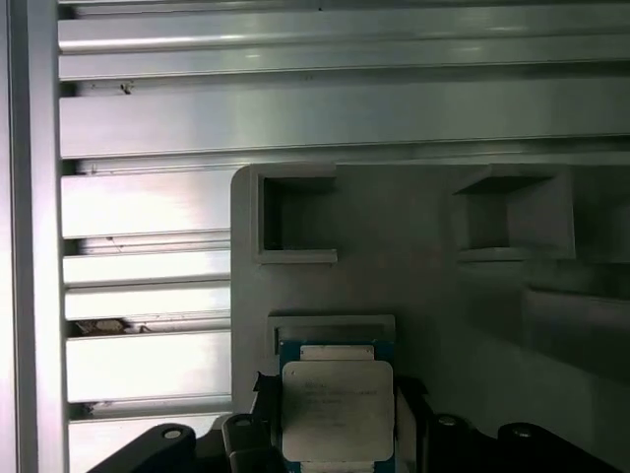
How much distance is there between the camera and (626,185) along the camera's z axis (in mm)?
194

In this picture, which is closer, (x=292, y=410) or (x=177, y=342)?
(x=292, y=410)

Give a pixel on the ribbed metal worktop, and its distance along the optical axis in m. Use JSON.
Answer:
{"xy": [296, 119], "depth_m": 0.196}

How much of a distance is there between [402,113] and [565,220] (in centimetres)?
9.0

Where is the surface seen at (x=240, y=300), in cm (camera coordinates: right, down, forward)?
(-3.4, 2.7, 18.4)

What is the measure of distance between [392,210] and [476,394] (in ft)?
0.320

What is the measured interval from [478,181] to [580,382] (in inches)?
4.53

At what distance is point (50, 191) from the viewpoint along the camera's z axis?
190 mm

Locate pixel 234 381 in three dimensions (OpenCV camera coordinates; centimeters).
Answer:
(-3.7, 6.6, 18.3)

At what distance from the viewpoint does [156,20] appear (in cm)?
19.6

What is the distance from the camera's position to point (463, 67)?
200 millimetres

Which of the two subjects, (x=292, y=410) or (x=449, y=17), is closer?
(x=292, y=410)

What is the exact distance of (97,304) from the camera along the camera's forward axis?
0.623ft

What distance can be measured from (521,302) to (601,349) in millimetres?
48

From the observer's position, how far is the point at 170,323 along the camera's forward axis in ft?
0.626

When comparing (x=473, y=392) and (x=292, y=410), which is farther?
(x=473, y=392)

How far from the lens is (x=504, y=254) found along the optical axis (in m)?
0.155

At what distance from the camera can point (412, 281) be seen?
187 mm
